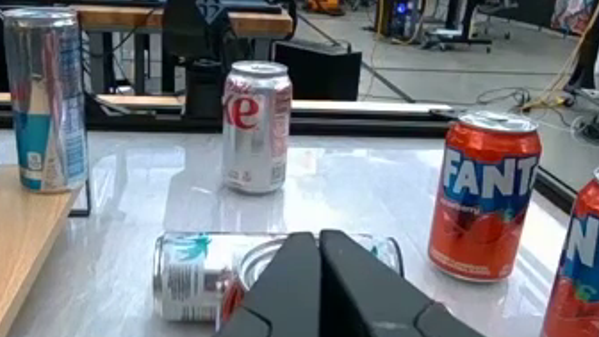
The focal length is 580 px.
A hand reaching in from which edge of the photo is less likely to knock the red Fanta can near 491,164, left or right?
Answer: left
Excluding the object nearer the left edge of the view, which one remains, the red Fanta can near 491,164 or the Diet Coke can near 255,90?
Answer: the red Fanta can
